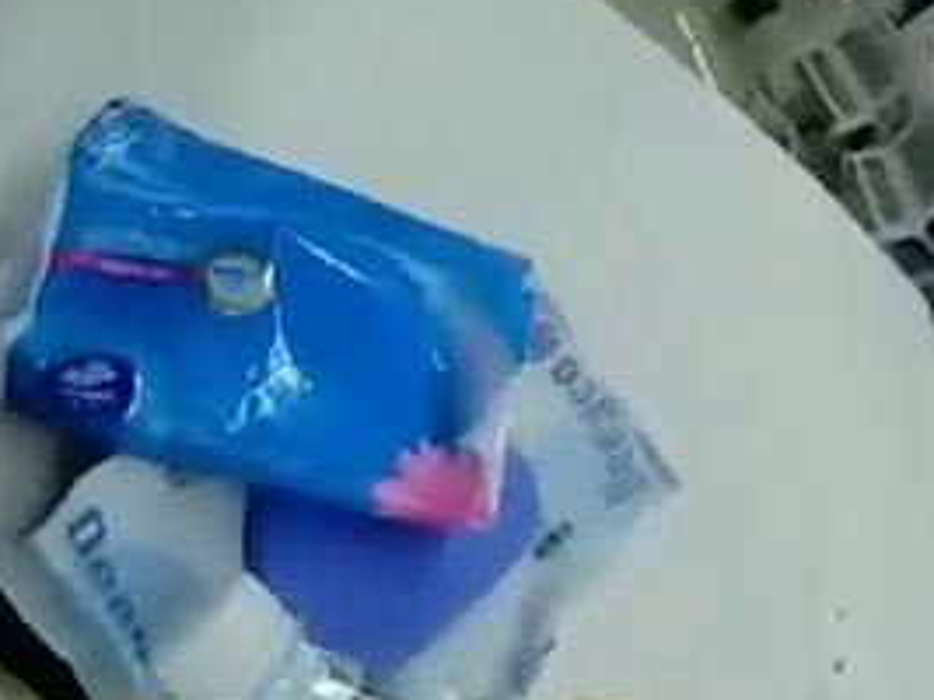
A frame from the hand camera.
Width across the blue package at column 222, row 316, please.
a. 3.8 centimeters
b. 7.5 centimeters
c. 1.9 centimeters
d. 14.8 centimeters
b. 7.5 centimeters

